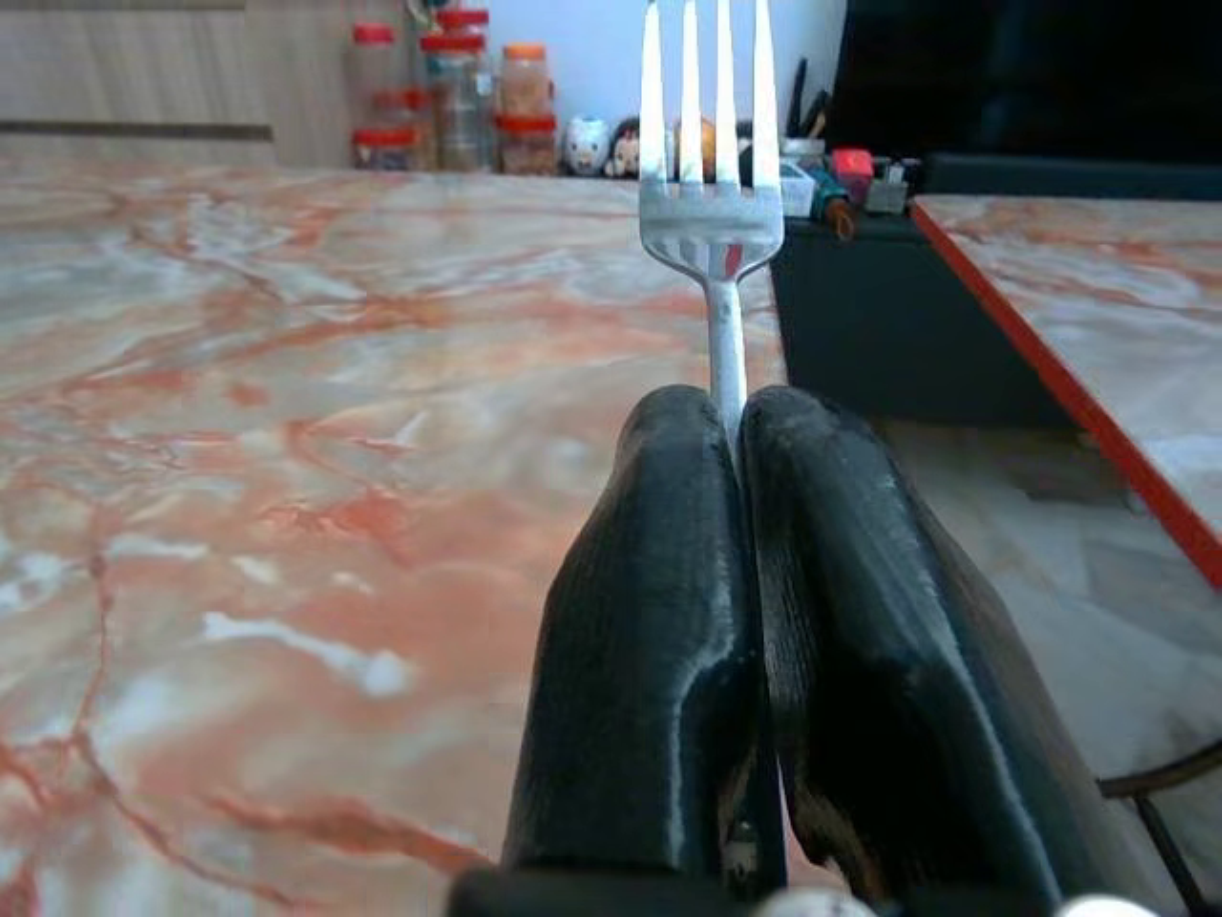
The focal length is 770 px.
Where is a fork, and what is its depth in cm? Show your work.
Pixel: (718, 230)
Opposite edges: (642, 236), (781, 236)
Span in pixels = 781 - 642 = 139 px
Physical span ≈ 2.5 cm
Distance = focal length * physical span / span in pixels = 770 * 2.5 / 139 = 13.8 cm
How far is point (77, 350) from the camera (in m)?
0.392
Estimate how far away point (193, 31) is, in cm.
102.1
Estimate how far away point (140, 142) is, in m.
1.116
